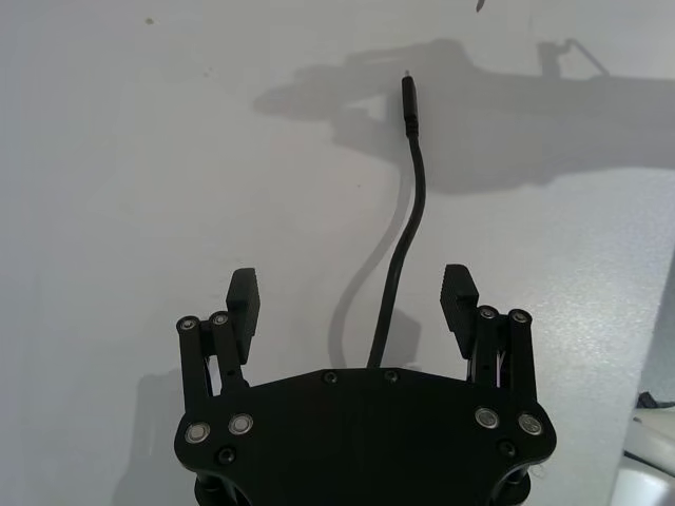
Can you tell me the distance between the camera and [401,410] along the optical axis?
111 mm

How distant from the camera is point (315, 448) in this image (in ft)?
0.33

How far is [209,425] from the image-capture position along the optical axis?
10.7 cm

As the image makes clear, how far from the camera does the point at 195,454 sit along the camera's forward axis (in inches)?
3.94
